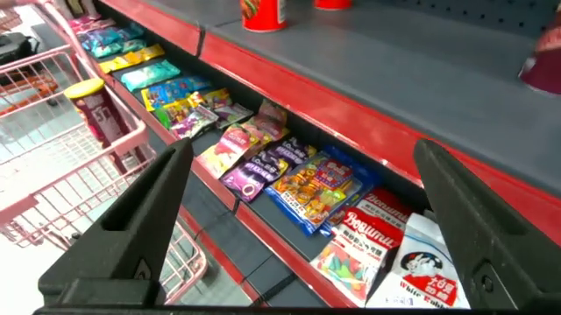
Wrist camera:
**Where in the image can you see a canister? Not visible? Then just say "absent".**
(95, 111)

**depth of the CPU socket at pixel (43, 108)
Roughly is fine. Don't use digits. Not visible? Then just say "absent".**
absent

